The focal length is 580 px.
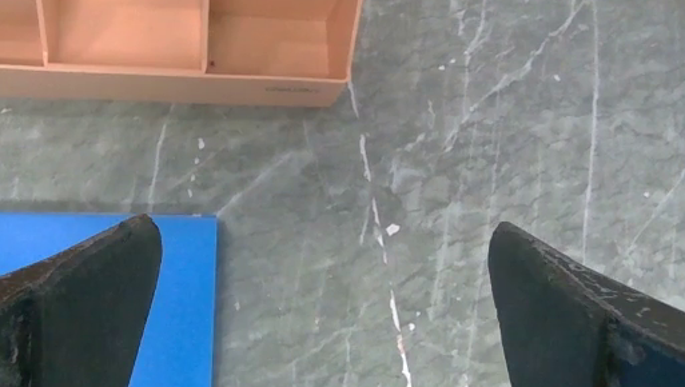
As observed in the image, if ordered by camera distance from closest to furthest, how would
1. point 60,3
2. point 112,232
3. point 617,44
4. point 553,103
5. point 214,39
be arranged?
point 112,232, point 60,3, point 214,39, point 553,103, point 617,44

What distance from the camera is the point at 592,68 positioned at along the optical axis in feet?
1.426

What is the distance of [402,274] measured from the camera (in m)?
0.362

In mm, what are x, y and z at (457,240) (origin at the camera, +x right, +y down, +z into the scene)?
(75, 30, 376)

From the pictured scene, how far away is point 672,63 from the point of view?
45.8 cm

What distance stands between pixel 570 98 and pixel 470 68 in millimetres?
82

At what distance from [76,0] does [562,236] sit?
1.116 ft

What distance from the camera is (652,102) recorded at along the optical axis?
443mm

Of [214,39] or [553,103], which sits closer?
[214,39]

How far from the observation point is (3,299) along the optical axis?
91 mm

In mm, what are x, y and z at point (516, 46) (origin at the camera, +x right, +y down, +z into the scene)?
(129, -110, 421)

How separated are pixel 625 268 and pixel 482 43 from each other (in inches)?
7.44

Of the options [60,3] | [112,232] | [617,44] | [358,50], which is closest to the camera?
[112,232]

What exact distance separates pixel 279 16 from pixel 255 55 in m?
0.031

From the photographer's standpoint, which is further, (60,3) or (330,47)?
(330,47)

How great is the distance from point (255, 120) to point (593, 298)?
0.289 meters

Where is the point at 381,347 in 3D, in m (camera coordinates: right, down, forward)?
(0.023, 0.091, 0.349)

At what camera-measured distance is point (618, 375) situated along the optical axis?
0.256 feet

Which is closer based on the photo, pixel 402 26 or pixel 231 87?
pixel 231 87

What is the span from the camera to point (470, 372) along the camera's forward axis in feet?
1.179

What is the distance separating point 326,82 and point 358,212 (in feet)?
0.279

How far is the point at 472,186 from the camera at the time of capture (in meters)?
0.387

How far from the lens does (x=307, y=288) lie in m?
0.345
